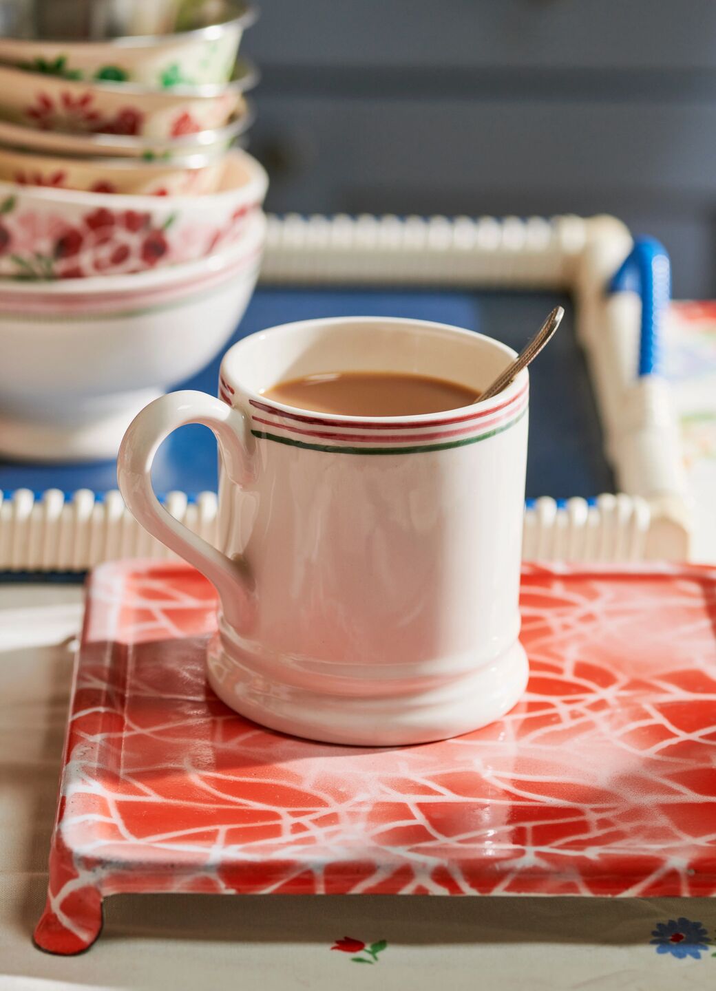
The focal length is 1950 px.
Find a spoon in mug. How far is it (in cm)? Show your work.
Location: (524, 355)
Edge pixels: (481, 401), (563, 310)
Span in pixels = sqrt((563 - 481)**2 + (401 - 310)**2) = 122 px
True span ~ 3.2 cm
Depth = focal length * true span / span in pixels = 1950 * 3.2 / 122 = 51.1 cm
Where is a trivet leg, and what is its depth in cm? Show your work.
Location: (69, 908)
Edge pixels: (56, 837), (69, 955)
Span in pixels = sqrt((69 - 56)**2 + (955 - 837)**2) = 119 px
True span ~ 2.8 cm
Depth = focal length * true span / span in pixels = 1950 * 2.8 / 119 = 45.9 cm
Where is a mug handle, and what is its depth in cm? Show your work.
Location: (153, 508)
Edge pixels: (162, 396), (232, 625)
Span in pixels = sqrt((232 - 162)**2 + (625 - 396)**2) = 239 px
True span ~ 6.1 cm
Depth = focal length * true span / span in pixels = 1950 * 6.1 / 239 = 49.8 cm
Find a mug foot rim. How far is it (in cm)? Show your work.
Location: (370, 711)
Edge pixels: (221, 700), (516, 702)
Span in pixels = sqrt((516 - 221)**2 + (702 - 700)**2) = 295 px
True span ~ 7.7 cm
Depth = focal length * true span / span in pixels = 1950 * 7.7 / 295 = 50.9 cm
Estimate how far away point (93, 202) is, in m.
0.64
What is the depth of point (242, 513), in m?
0.50
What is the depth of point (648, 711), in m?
0.53
